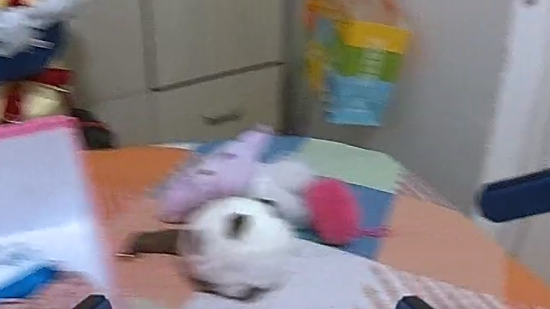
1. Which is bigger in real life, the white plush toy seen at (236,246) or the pink pompom?
white plush toy
2. Is the purple plush toy seen at (225,172) found to the left or right of the pink pompom in this wrist-cam image?
left
3. Relative to the pink pompom, is the white plush toy seen at (236,246) on the left or the right in the image?
left
4. Toward the purple plush toy seen at (225,172), does the white plush toy seen at (236,246) need to move up or down in the image?
up
